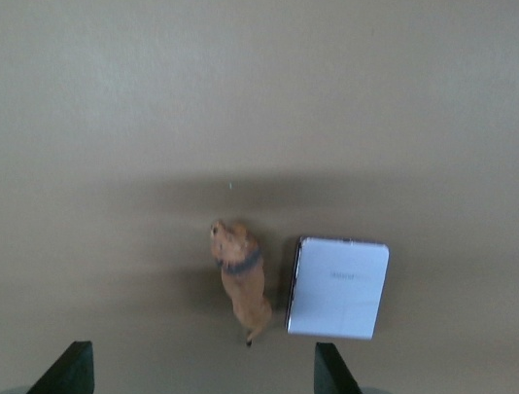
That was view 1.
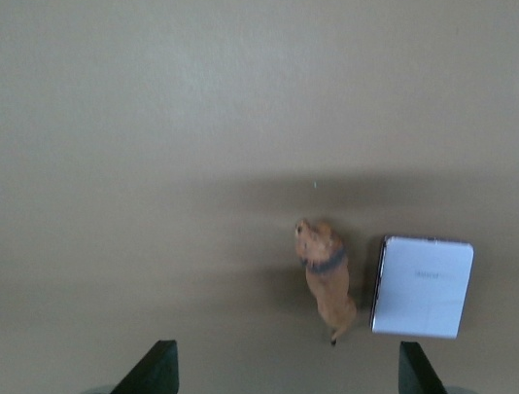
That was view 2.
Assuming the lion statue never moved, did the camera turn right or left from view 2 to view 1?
Right.
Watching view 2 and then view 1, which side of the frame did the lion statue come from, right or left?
Right.
